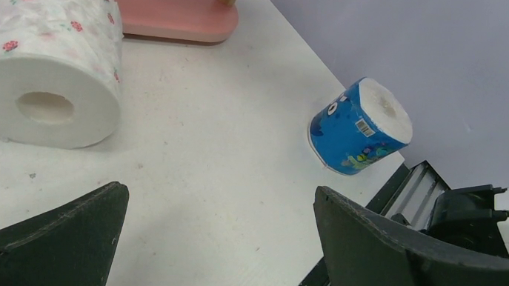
[INFO] camera depth of the white roll near x=38, y=80: 220 mm
[INFO] forward end effector travel left to the pink board near x=172, y=9: 352 mm
[INFO] required lateral move for the pink board near x=172, y=9: left
